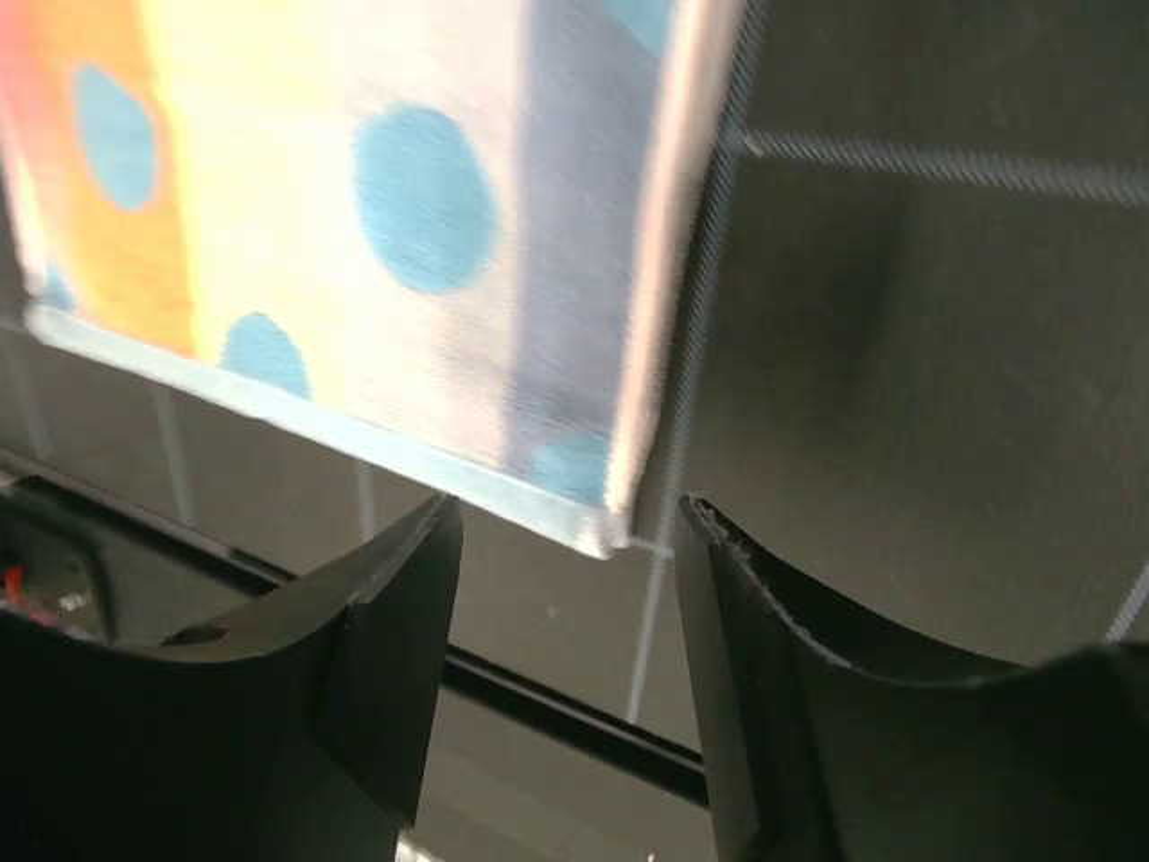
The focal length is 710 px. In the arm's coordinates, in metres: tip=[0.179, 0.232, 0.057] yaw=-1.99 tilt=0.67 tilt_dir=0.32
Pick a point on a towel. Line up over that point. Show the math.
Towel: at (381, 225)
Going straight down, the gripper lands at: (641, 445)
Gap right in the image ≈ -0.081 m
Gap up in the image ≈ 0.051 m
Image right, in the arm's axes = (cos(yaw), sin(yaw)) = (cos(-1.99), sin(-1.99)) = (-0.407, -0.913)
Image up, in the arm's axes = (-sin(yaw), cos(yaw)) = (0.913, -0.407)
Move = gap right · image right + gap up · image up = -0.081 · (-0.407, -0.913) + 0.051 · (0.913, -0.407) = (0.080, 0.053) m
Target = tip + move = (0.179, 0.232) + (0.080, 0.053) = (0.259, 0.285) m
Distance to move = √(0.080² + 0.053²) = 0.096 m
Lined up before the move (within 0.02 m)? 0.096 ≥ 0.02, so no
